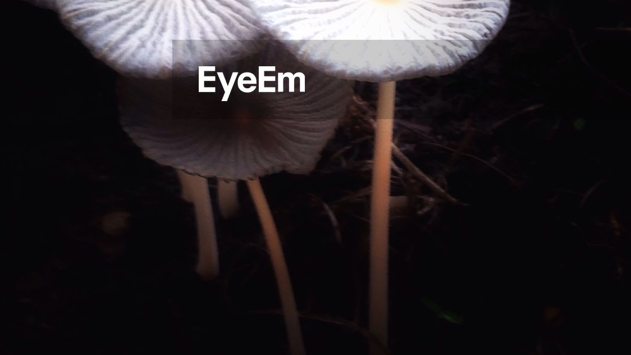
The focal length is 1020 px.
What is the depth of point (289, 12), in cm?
8.6
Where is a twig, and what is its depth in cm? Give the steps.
Pixel: (406, 160)
Endpoints: (353, 98), (462, 204)
Size in pixels = √((462 − 353)² + (204 − 98)²) = 152 px
Physical size ≈ 1.7 cm
Distance from the camera = focal length × physical size / size in pixels = 1020 × 1.7 / 152 = 11.4 cm
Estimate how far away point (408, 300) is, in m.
0.107
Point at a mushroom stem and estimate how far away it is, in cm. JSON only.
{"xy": [382, 228], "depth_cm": 9.7}
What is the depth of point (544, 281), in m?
0.107
